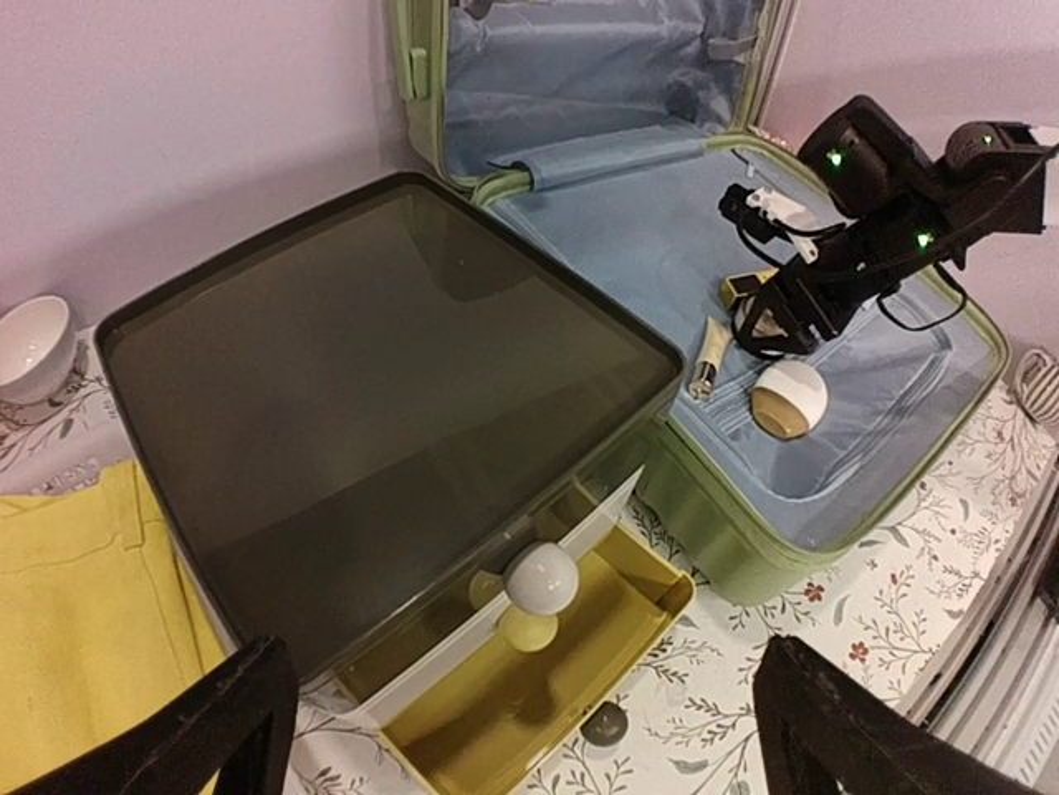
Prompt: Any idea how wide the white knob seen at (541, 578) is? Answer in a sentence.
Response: A grasp on the white knob seen at (541, 578) requires a jaw opening of about 2.7 centimetres.

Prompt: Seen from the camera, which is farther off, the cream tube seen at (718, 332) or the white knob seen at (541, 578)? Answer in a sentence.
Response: Of the cream tube seen at (718, 332) and the white knob seen at (541, 578), the one with the larger depth is the cream tube.

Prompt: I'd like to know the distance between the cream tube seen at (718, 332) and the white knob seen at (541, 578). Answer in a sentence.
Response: The actual distance between the cream tube seen at (718, 332) and the white knob seen at (541, 578) is close to 33.7 centimetres.

